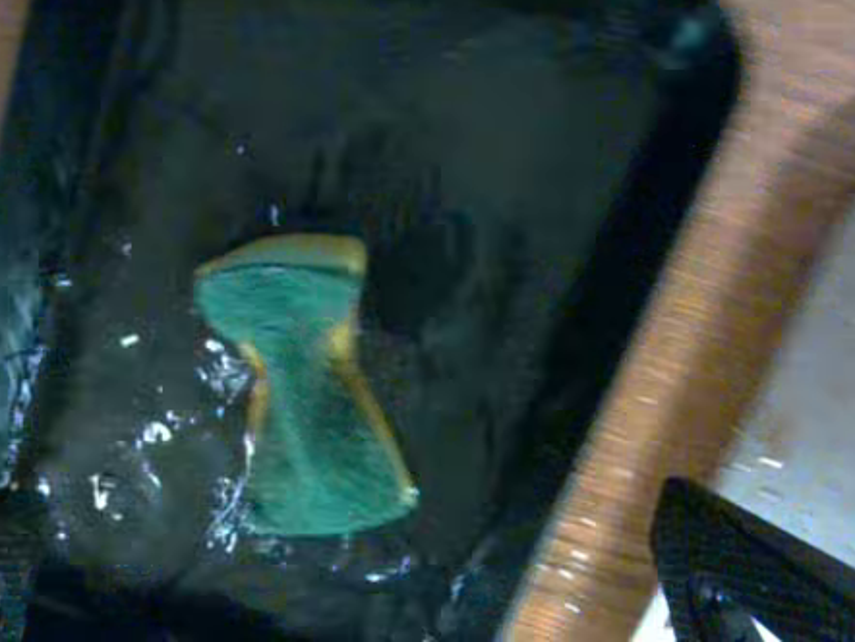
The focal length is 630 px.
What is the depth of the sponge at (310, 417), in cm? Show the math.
Physical size ≈ 9.5 cm
Opposite edges: (272, 237), (336, 534)
Size in pixels = √((336 - 272)² + (534 - 237)²) = 304 px
Distance = focal length · physical size / size in pixels = 630 · 9.5 / 304 = 19.7 cm
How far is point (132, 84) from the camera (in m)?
0.211
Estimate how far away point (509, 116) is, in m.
0.203
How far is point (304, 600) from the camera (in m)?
0.237
